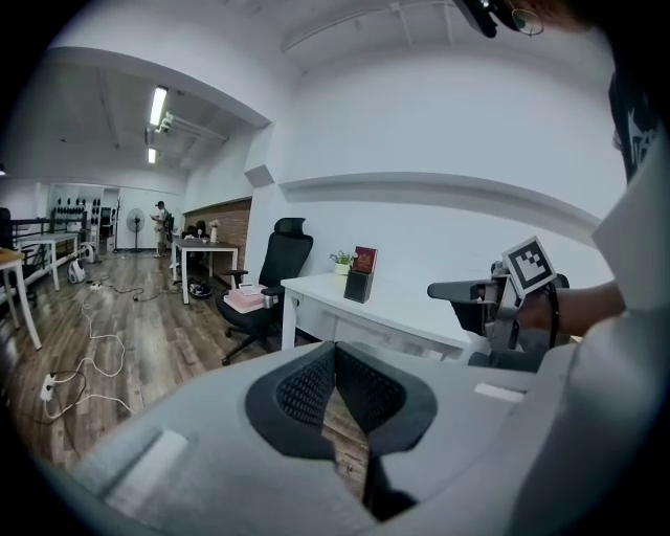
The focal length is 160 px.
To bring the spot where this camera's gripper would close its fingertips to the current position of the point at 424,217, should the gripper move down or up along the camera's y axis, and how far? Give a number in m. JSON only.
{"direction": "up", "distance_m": 0.380}

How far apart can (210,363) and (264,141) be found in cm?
203.8

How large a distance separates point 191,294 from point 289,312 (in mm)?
2125

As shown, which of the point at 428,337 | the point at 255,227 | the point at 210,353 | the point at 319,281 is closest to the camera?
the point at 428,337

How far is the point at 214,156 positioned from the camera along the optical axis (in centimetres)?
264.0

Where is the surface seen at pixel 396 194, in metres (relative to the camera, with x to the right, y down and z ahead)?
(0.435, -0.515, 1.031)

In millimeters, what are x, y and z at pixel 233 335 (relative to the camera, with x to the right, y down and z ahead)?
(-975, 671, 1298)

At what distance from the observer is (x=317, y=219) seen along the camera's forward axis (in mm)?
1365

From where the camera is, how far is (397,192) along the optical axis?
102.7 centimetres

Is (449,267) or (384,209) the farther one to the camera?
(384,209)

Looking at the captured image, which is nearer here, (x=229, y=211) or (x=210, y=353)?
(x=210, y=353)

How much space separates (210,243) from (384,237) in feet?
8.09

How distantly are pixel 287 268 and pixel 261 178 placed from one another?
39.35 inches

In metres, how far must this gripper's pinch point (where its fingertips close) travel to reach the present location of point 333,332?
1.32

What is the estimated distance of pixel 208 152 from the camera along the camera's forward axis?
286.6 cm

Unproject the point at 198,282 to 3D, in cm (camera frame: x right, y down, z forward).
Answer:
(-212.7, 25.1, 199.8)

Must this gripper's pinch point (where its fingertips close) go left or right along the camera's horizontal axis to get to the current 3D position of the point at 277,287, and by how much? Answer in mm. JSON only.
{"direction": "left", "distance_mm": 368}

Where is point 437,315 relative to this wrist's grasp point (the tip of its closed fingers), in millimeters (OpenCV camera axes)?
(413, 152, 463)

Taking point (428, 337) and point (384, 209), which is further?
point (384, 209)

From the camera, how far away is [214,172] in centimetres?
254.3

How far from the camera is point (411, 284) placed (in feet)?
3.30

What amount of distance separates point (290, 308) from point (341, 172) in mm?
993

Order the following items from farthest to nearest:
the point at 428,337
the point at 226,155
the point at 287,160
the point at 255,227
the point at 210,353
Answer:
1. the point at 226,155
2. the point at 255,227
3. the point at 287,160
4. the point at 210,353
5. the point at 428,337

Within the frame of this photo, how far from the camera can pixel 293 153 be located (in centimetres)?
130.5

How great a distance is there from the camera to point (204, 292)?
1834 mm

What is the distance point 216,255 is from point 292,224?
2346mm

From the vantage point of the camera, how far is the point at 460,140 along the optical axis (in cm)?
65.6
